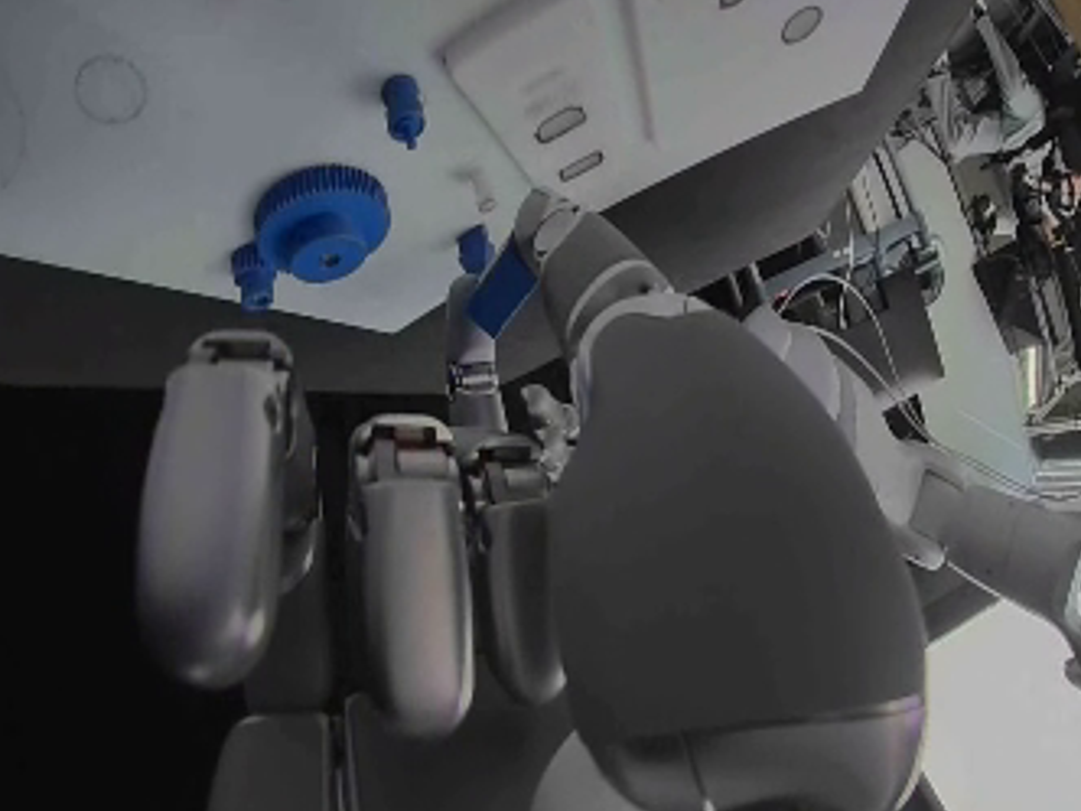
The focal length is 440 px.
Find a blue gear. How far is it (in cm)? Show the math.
Position in the image: (317, 223)
Opposite edges: (322, 167), (322, 281)
Size in pixels = 281 - 167 = 114 px
Actual size ≈ 4.5 cm
Distance from the camera = focal length × actual size / size in pixels = 440 × 4.5 / 114 = 17.4 cm
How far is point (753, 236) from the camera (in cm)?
50.8
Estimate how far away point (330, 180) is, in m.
0.155
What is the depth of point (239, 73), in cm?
9.8
